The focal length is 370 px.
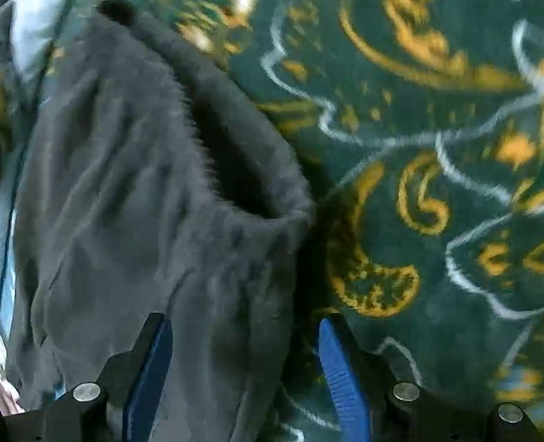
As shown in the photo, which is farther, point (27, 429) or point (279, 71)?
point (279, 71)

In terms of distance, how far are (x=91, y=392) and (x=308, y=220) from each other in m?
0.103

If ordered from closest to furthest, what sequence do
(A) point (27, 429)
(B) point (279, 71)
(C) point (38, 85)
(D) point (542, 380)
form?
(A) point (27, 429) < (D) point (542, 380) < (B) point (279, 71) < (C) point (38, 85)

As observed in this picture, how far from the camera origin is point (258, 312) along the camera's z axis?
0.534 feet

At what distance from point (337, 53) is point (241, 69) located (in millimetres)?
54

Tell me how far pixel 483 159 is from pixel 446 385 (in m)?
0.091

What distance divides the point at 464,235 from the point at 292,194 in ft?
0.237

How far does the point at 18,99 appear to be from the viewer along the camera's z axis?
346mm

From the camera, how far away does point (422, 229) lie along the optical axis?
13.2 centimetres

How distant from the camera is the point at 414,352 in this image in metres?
0.138

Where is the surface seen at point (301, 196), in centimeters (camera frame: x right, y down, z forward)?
(1.2, -1.0, 15.1)

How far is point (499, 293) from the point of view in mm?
116

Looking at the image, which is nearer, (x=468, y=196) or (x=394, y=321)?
(x=468, y=196)

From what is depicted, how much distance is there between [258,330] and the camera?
165 mm

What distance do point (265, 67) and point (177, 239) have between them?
100 mm

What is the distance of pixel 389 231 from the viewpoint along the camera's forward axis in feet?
0.459

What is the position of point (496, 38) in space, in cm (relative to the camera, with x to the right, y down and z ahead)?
(8.3, -6.6, 10.4)

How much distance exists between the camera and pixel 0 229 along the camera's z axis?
0.485 metres

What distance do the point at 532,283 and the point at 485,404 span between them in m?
0.055

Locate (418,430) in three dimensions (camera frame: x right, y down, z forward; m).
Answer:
(0.031, 0.042, 0.063)

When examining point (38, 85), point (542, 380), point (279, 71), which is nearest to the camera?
point (542, 380)

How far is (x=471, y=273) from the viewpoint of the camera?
122mm

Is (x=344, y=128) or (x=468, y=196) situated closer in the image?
(x=468, y=196)
